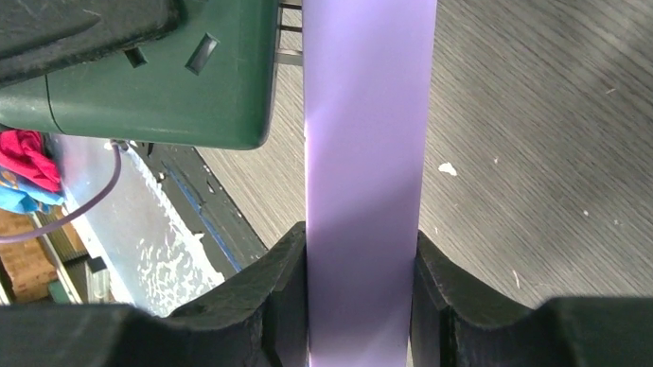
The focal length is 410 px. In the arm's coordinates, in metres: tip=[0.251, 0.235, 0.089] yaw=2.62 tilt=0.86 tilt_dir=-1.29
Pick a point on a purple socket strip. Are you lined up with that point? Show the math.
Purple socket strip: at (371, 95)
Where the gripper would land if lowered vertically: (464, 182)
Gap right in the picture: about 0.026 m, after correcting for the viewing angle (in raw pixels, the point is left of the landing spot)
Gap up in the picture: about 0.053 m
Picture right, in the arm's axes = (cos(yaw), sin(yaw)) = (cos(2.62), sin(2.62)) = (-0.867, 0.498)
Picture up, in the arm's axes = (-sin(yaw), cos(yaw)) = (-0.498, -0.867)
Move = gap right * picture right + gap up * picture up = 0.026 * (-0.867, 0.498) + 0.053 * (-0.498, -0.867) = (-0.049, -0.033) m
Goal = tip + move = (0.251, 0.235) + (-0.049, -0.033) = (0.202, 0.202) m
Length of the move = sqrt((-0.049)^2 + (-0.033)^2) = 0.059 m
Lined up (within 0.02 m)? 0.059 >= 0.02, so no
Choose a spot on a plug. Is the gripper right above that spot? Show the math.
Plug: at (170, 67)
Where the gripper would land if lowered vertically: (464, 182)
Gap right in the picture: about 0.005 m, after correcting for the viewing angle (in raw pixels, the point is left of the landing spot)
Gap up in the picture: about 0.060 m
Picture right, in the arm's axes = (cos(yaw), sin(yaw)) = (cos(2.62), sin(2.62)) = (-0.867, 0.498)
Picture up, in the arm's axes = (-sin(yaw), cos(yaw)) = (-0.498, -0.867)
Move = gap right * picture right + gap up * picture up = 0.005 * (-0.867, 0.498) + 0.060 * (-0.498, -0.867) = (-0.034, -0.050) m
Goal = tip + move = (0.251, 0.235) + (-0.034, -0.050) = (0.217, 0.185) m
Length of the move = sqrt((-0.034)^2 + (-0.050)^2) = 0.060 m
Lined up (within 0.02 m)? 0.060 >= 0.02, so no
